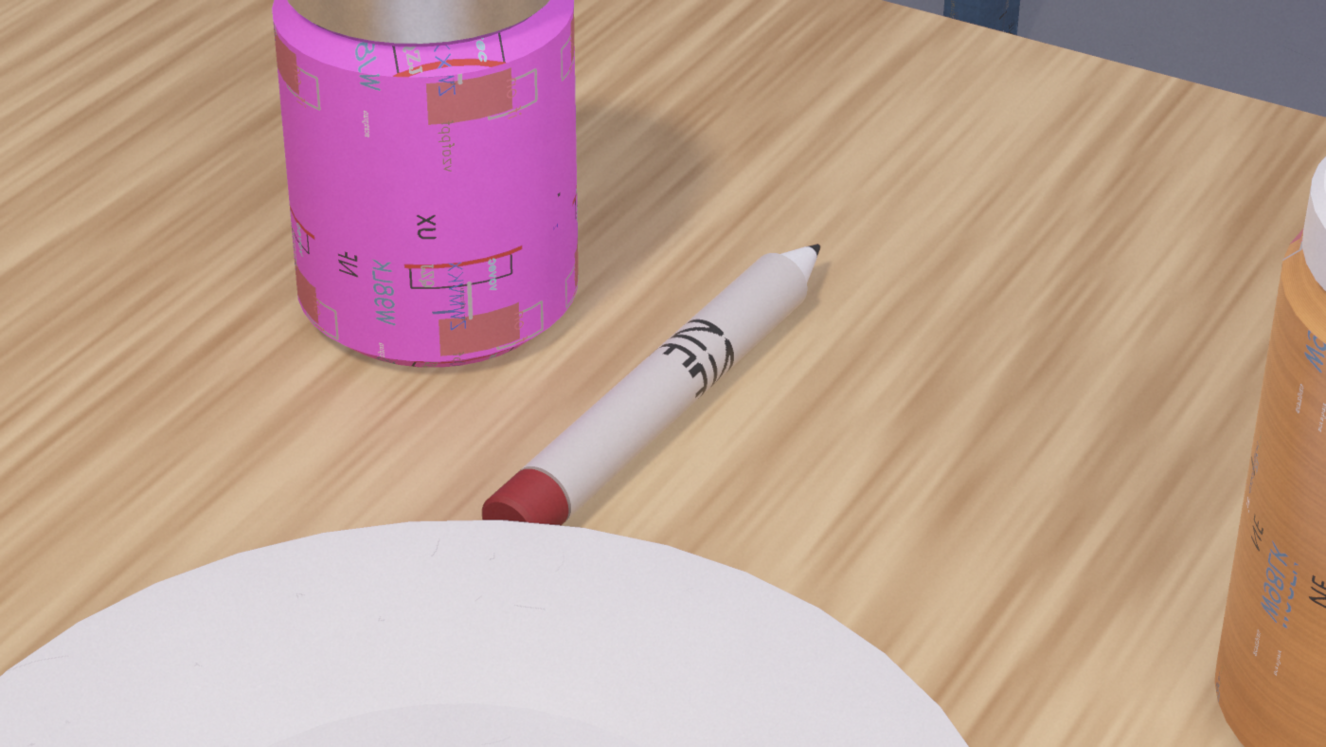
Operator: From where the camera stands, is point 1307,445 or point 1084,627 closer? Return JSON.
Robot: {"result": "point 1307,445"}
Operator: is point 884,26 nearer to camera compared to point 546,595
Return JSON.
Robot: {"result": false}
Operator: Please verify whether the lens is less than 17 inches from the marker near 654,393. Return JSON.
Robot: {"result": false}
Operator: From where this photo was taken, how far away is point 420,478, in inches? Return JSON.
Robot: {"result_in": 24.3}
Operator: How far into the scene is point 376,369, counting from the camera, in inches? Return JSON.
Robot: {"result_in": 25.6}
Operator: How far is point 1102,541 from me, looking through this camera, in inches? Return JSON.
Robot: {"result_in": 23.6}
